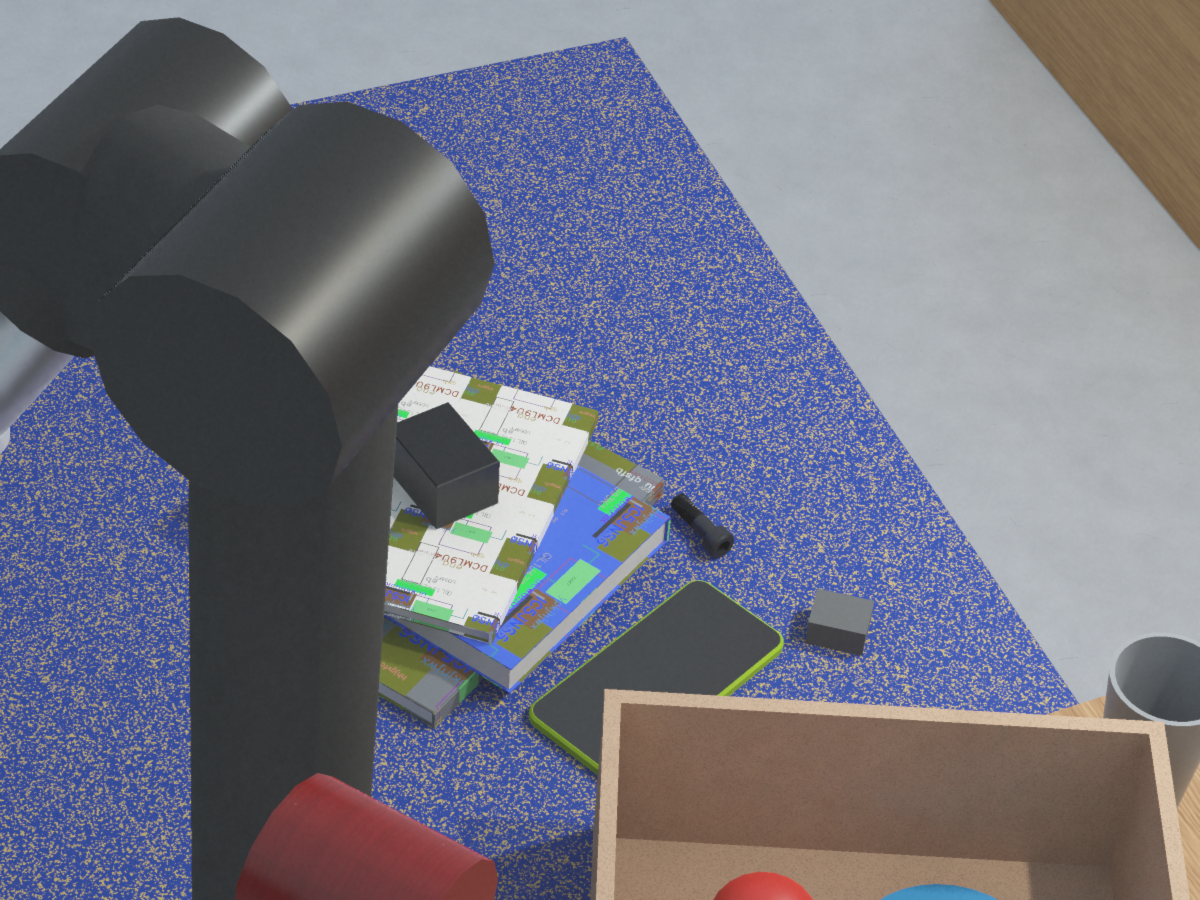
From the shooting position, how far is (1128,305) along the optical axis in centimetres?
326.0

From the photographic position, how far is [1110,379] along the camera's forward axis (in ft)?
10.384

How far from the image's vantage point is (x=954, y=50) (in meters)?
3.607

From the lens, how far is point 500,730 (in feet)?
5.248

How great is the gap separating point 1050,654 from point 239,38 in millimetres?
1376

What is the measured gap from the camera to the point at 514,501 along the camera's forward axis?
5.477 feet

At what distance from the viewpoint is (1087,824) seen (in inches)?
59.90

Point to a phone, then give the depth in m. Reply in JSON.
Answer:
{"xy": [659, 658], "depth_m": 1.634}

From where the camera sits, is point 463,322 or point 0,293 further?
point 0,293

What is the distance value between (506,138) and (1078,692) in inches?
43.54

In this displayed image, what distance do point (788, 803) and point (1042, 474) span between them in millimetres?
1588

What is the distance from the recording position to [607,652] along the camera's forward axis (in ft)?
5.367

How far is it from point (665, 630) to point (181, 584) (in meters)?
0.295

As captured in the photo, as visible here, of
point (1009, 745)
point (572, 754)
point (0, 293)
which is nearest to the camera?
point (0, 293)

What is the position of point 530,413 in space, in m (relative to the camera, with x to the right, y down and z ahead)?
(-0.044, -0.023, 1.725)

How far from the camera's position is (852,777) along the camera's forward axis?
1.500 m

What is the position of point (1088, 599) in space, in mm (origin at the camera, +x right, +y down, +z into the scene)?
(518, 159, 2916)

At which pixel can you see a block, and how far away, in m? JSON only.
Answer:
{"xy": [839, 622], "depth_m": 1.648}

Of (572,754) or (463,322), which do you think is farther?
(572,754)
